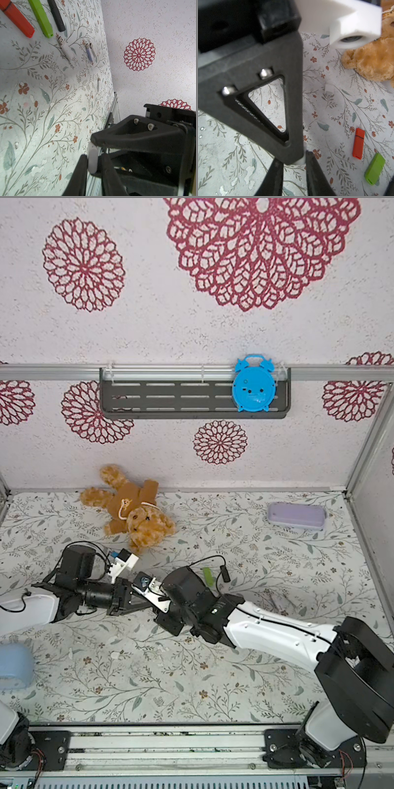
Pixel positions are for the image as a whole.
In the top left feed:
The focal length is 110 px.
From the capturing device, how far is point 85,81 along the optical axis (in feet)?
1.128

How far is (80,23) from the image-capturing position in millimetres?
330

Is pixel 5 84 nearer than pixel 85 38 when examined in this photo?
Yes

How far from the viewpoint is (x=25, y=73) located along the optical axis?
158 mm

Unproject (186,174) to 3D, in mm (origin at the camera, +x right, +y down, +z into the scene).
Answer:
(79, 63, 99)

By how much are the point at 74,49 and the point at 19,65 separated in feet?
0.557

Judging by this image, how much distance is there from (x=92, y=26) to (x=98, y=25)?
0.226 ft

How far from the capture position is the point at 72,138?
261 millimetres

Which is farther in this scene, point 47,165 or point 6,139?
point 47,165

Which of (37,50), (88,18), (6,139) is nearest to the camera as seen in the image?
(6,139)

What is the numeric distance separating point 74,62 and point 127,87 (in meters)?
0.551

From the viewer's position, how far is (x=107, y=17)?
61.1cm

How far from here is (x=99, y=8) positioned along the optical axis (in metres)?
0.511

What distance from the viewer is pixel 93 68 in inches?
15.92

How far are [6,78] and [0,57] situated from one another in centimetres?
2.4

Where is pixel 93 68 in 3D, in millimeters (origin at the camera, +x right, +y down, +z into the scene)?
(-17, -106, 414)

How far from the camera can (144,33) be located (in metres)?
0.600
